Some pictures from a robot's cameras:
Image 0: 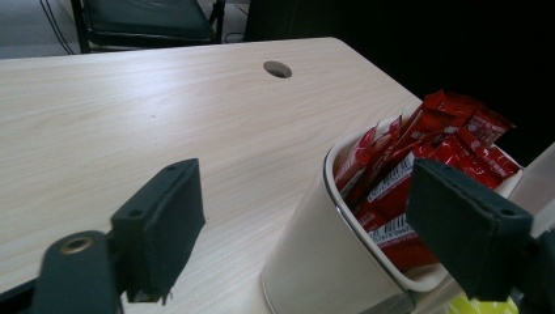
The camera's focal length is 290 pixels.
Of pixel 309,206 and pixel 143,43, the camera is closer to pixel 309,206.
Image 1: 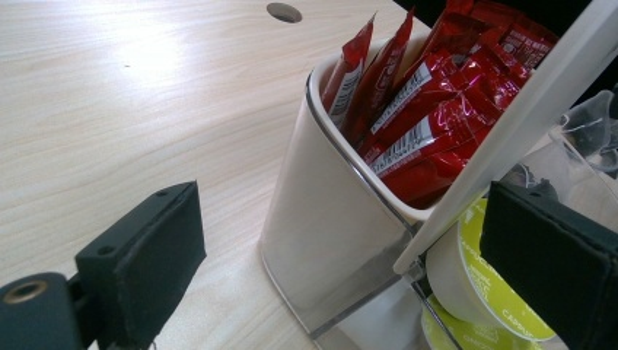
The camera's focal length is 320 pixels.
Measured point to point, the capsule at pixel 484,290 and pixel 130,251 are 113 mm apart.
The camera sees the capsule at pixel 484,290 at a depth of 112 mm.
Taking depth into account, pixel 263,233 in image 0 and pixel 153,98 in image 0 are 205 mm apart.
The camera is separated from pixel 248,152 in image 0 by 319 mm.
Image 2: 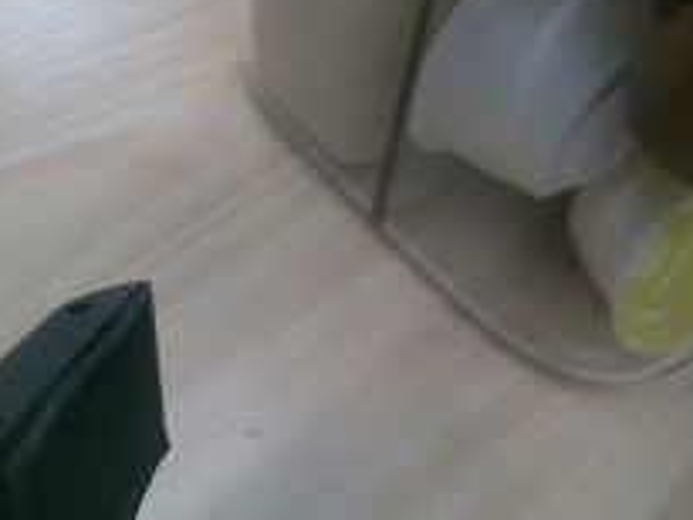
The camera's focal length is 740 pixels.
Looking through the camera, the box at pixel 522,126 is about 139 mm away.
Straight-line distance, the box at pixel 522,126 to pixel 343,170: 53 mm.
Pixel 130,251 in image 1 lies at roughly 60 mm from the camera.
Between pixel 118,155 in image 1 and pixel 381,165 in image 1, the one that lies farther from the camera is pixel 118,155 in image 1.
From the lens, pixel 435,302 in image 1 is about 138 mm away.
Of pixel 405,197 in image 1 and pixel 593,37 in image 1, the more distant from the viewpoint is pixel 405,197 in image 1.
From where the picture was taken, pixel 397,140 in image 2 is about 154 mm away.
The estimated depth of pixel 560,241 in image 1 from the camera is 66 mm.
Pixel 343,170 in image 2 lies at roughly 180 mm from the camera.
